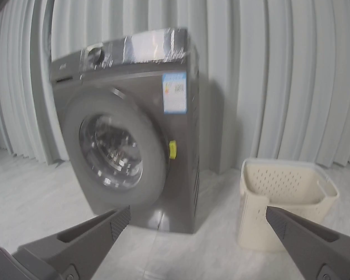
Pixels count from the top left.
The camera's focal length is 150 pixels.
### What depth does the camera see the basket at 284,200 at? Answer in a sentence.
Looking through the camera, the basket at 284,200 is about 59.6 cm away.

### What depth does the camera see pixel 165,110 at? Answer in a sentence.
Looking through the camera, pixel 165,110 is about 43.3 cm away.

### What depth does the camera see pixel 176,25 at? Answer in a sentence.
Looking through the camera, pixel 176,25 is about 81.2 cm away.

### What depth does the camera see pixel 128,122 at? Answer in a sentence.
Looking through the camera, pixel 128,122 is about 46.2 cm away.

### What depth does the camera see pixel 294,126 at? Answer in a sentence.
Looking through the camera, pixel 294,126 is about 85.0 cm away.

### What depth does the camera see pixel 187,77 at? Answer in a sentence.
Looking through the camera, pixel 187,77 is about 38.5 cm away.

